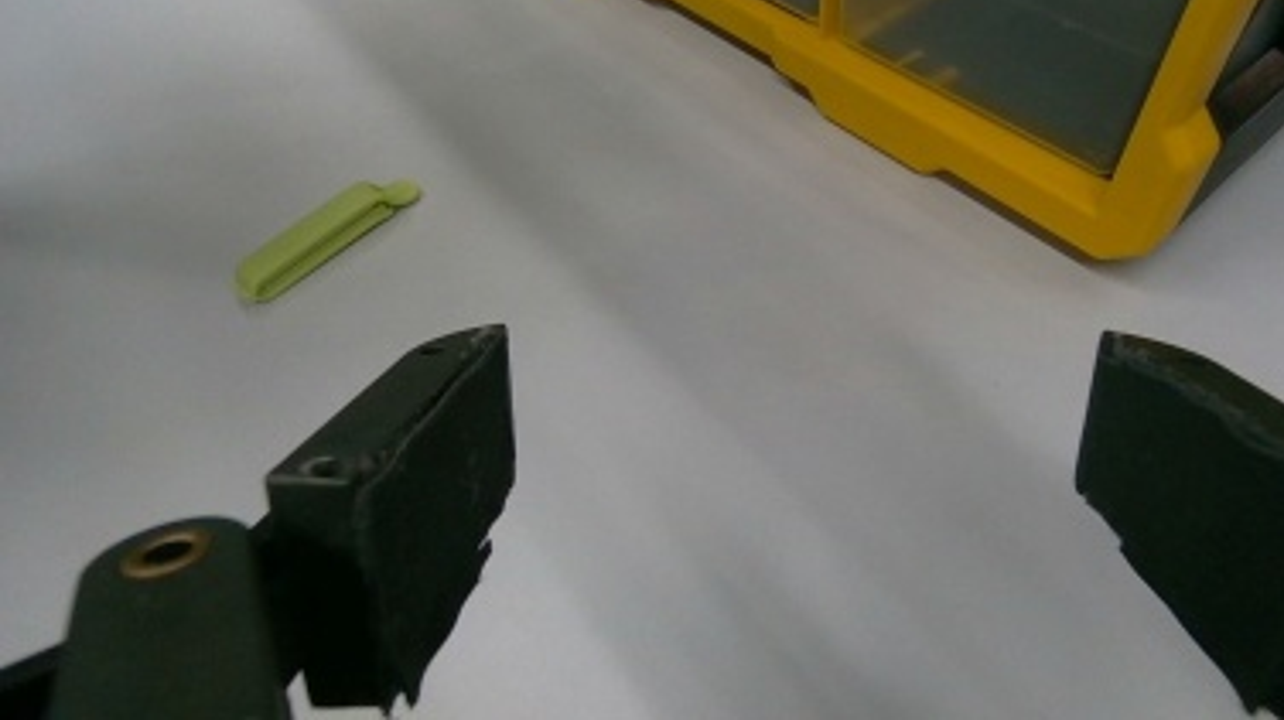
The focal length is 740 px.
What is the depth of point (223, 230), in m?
0.269
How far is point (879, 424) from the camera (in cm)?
20.1
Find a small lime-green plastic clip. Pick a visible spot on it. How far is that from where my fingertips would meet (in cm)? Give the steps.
Where the fingertips would meet: pixel (781, 367), depth ≈ 11.2 cm
Small lime-green plastic clip: pixel (363, 206), depth ≈ 25.5 cm
Ahead = object depth - fingertip depth = 25.5 - 11.2 = 14.3 cm
Right of the fingertips ≈ -13.2 cm
Down from the fingertips ≈ -4.5 cm
Total distance = √(ahead² + right² + down²) = √(14.3² + (-13.2)² + (-4.5)²) = 20.0 cm
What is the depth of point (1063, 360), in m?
0.209
